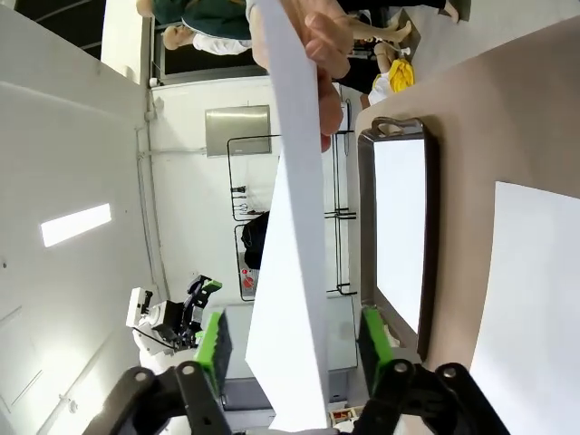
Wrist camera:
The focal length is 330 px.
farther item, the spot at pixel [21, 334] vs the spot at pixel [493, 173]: The spot at pixel [21, 334]
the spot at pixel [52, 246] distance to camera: 6.4 feet
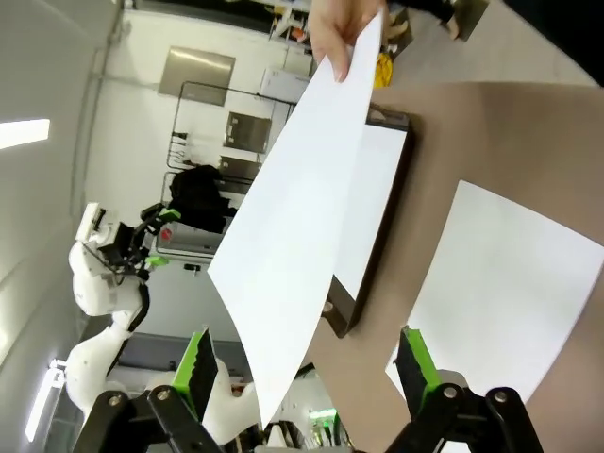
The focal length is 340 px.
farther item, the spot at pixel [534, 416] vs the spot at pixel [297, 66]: The spot at pixel [297, 66]
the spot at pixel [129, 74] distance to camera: 11.2 feet
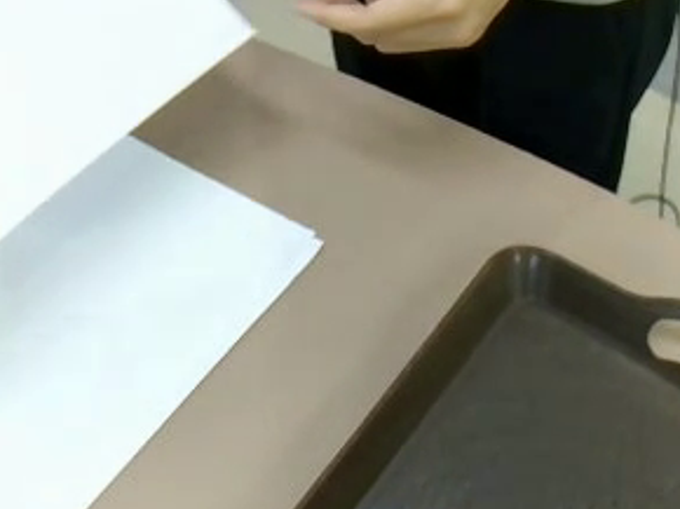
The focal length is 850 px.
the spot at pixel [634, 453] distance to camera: 1.4 feet
